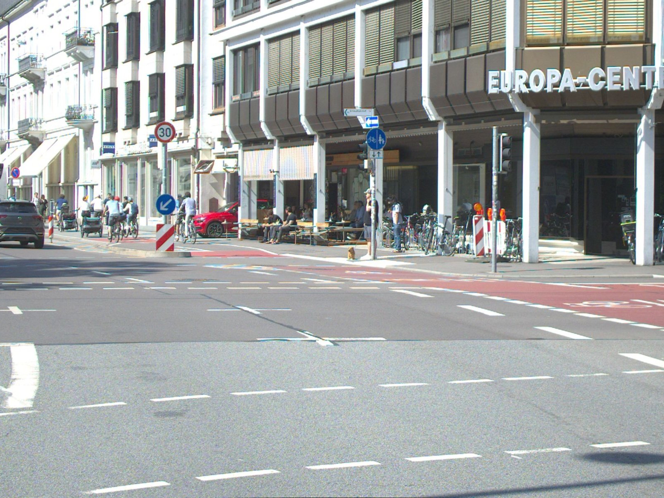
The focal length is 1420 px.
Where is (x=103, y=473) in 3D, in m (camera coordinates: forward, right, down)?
(8.36, -1.34, 1.31)

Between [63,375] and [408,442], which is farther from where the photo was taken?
[63,375]

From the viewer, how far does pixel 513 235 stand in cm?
3528

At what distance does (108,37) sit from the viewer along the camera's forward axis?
253 ft

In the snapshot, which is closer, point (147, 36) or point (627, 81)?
point (627, 81)

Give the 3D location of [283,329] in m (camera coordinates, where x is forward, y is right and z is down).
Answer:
(16.84, -0.57, 0.94)

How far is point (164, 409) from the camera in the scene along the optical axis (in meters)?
10.8

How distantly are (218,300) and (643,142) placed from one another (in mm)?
19883

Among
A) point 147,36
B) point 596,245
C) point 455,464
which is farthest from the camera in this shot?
point 147,36

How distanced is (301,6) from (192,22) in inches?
606

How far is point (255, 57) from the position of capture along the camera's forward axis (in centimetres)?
5407

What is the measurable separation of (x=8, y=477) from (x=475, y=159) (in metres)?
36.1

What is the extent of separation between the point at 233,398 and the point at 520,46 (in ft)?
81.2

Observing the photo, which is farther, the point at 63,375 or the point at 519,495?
the point at 63,375

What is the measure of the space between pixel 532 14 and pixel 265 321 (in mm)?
19331

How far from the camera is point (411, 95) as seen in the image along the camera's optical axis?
40.8 m

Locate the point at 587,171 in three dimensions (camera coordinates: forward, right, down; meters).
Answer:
(38.14, 6.85, -2.07)

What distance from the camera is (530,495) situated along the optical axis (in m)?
7.89

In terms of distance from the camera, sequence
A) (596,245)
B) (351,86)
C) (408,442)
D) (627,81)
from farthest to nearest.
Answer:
(351,86) > (596,245) > (627,81) > (408,442)

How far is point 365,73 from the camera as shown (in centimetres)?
4365

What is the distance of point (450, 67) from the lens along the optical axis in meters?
38.5

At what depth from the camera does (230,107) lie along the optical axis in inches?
2263

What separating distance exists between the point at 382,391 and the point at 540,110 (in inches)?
943
